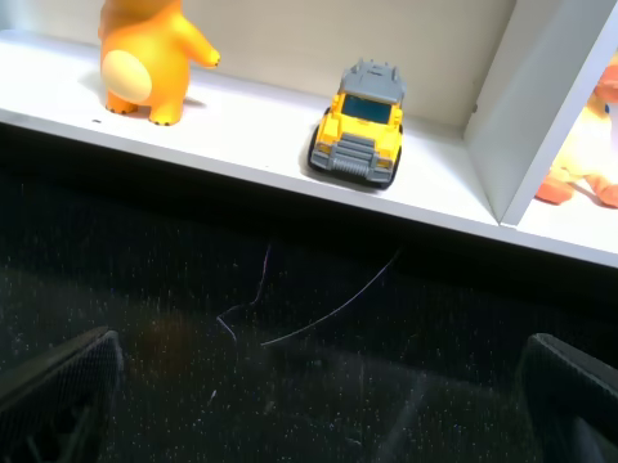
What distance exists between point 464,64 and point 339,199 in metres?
0.223

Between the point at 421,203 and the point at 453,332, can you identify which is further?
the point at 453,332

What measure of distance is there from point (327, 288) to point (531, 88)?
210 millimetres

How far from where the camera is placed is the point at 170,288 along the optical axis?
314mm

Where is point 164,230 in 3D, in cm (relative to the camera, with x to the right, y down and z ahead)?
(-13.0, -0.1, 37.1)

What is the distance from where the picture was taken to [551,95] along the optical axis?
0.865 feet

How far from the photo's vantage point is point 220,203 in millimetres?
419

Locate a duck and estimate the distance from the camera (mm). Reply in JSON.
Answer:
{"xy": [594, 142], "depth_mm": 342}

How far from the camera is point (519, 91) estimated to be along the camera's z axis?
0.315m

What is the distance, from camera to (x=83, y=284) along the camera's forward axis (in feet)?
0.990

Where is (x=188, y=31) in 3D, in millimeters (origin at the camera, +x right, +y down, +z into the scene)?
(-86, -144, 295)

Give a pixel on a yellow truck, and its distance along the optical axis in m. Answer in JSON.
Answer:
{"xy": [362, 122], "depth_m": 0.279}

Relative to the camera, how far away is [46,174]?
0.407 m

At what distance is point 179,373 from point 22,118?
226 mm

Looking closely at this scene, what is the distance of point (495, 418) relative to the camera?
0.274 metres

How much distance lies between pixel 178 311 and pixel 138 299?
0.032 metres

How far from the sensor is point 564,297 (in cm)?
39.8

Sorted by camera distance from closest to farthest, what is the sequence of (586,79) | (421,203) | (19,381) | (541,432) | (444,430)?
(19,381) < (541,432) < (586,79) < (444,430) < (421,203)

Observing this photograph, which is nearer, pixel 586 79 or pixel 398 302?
pixel 586 79
